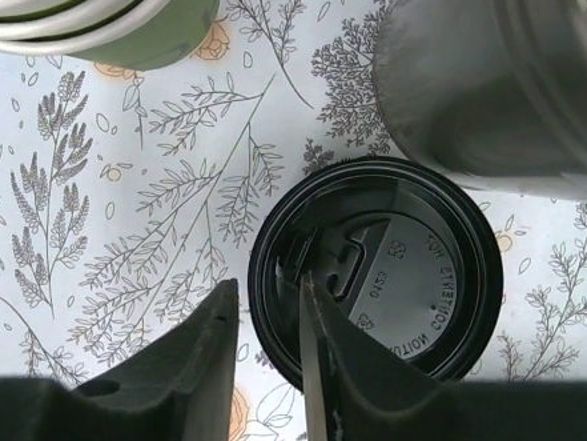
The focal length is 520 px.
[request] Verify: pixel (x=91, y=45) has smaller depth from the camera than pixel (x=282, y=136). Write 1 for yes and 0 for no.
[reply] 1
[request] Verify: pixel (x=132, y=192) has smaller depth from the camera than pixel (x=176, y=347). Write 1 for yes and 0 for no.
[reply] 0
[request] the depth at pixel (x=5, y=108)?
[reply] 23.0 cm
[request] At what distance from the camera does pixel (x=260, y=369) appear?
[reply] 24.5 cm
